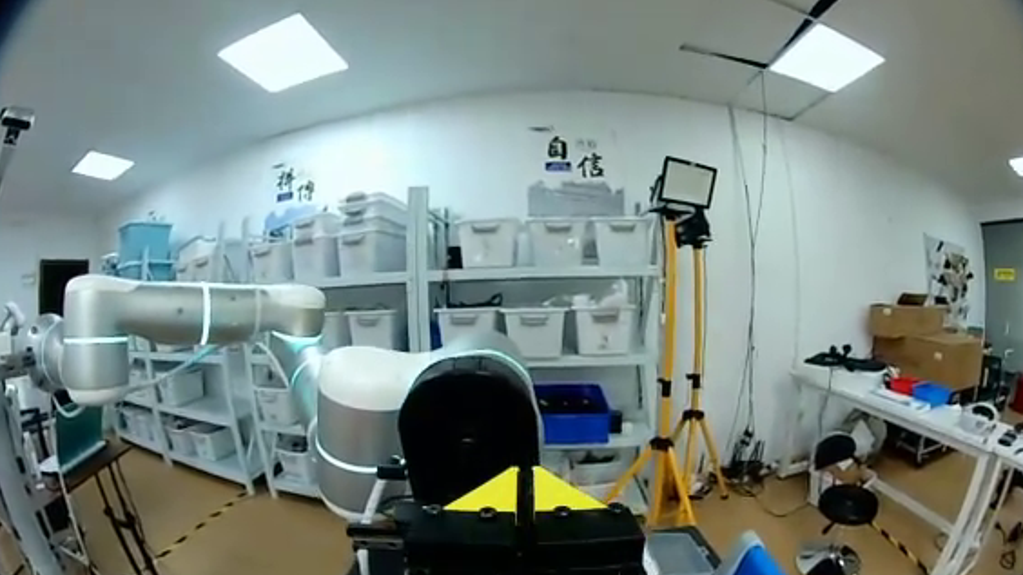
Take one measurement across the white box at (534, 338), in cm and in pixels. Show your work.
Actual span ≈ 22.5 cm
Endpoints: (534, 307), (534, 356)
Apparent span = 356 - 307 = 49 px
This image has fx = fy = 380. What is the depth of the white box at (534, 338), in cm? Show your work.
Depth = focal length * actual span / apparent span = 380 * 22.5 / 49 = 174.5 cm
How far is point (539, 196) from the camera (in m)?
2.245
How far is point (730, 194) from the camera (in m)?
2.193
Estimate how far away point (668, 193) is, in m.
1.468
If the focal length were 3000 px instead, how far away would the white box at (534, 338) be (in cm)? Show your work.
Depth = focal length * actual span / apparent span = 3000 * 22.5 / 49 = 1377.6 cm
